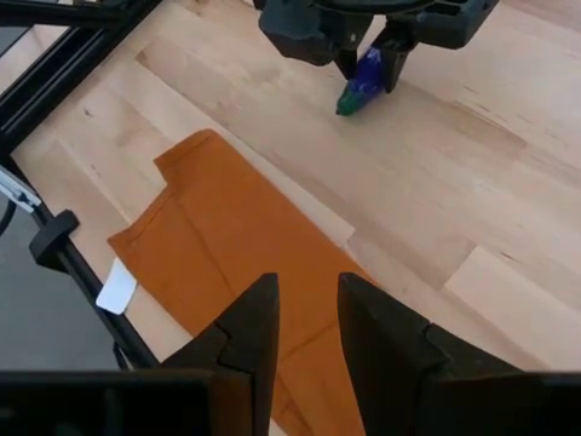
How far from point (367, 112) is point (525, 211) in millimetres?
158

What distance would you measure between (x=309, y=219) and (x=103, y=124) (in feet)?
0.98

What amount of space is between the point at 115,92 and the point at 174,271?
0.27 meters

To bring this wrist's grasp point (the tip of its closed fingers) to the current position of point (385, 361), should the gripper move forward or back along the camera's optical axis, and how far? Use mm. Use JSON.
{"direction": "back", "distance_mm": 36}

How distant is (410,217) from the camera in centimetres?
32.1

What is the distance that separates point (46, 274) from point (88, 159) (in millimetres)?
141

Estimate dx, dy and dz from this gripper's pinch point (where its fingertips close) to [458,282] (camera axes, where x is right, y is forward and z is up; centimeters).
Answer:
(11.7, 18.4, -2.9)

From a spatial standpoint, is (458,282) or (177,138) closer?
(458,282)

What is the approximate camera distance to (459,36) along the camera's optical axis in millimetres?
244

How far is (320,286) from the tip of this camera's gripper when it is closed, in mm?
206

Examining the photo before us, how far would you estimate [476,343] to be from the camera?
276 millimetres

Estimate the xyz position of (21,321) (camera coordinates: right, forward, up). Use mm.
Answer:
(-304, 425, -117)

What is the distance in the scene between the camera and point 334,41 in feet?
0.84

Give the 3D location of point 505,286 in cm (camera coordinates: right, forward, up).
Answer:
(15.4, 28.3, -4.9)

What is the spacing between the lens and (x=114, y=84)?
0.49 meters

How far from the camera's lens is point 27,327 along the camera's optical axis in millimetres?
420

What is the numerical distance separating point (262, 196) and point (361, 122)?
0.378 ft

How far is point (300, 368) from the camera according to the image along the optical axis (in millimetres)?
290

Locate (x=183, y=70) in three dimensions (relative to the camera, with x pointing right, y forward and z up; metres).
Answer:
(-0.128, 0.461, 0.175)

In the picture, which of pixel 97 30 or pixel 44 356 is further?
pixel 97 30

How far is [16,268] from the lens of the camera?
0.46m

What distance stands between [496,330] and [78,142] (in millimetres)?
479

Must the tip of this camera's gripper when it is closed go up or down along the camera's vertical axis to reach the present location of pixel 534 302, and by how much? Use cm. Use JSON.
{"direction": "down", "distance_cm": 3.9}

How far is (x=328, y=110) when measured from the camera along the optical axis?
0.38 m

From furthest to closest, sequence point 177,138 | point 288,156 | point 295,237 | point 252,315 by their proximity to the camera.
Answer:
point 177,138, point 288,156, point 295,237, point 252,315

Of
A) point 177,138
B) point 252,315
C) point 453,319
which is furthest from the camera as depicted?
point 177,138

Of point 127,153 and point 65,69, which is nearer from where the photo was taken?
point 127,153
